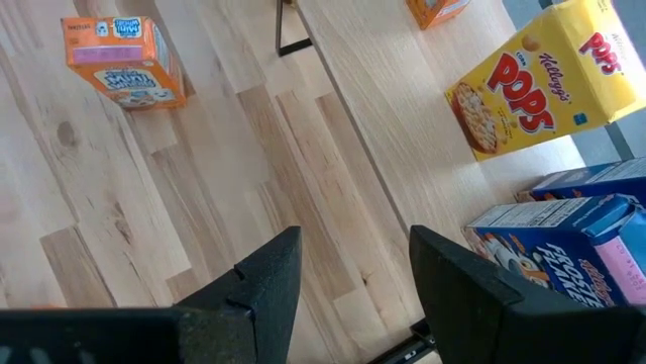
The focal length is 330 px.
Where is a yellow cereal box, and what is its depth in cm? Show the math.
Location: (559, 82)
Endpoints: (521, 31), (568, 133)
Apparent span = √((568 - 521)² + (133 - 31)²) = 112 px
Physical span ≈ 7.2 cm
Distance = focal length × physical span / apparent span = 330 × 7.2 / 112 = 21.2 cm
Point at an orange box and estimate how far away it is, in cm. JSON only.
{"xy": [117, 54], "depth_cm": 28.1}
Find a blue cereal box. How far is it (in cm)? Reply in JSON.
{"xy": [559, 241], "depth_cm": 19.1}
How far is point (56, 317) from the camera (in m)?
0.04
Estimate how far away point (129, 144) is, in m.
0.39
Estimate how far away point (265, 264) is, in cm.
7.7
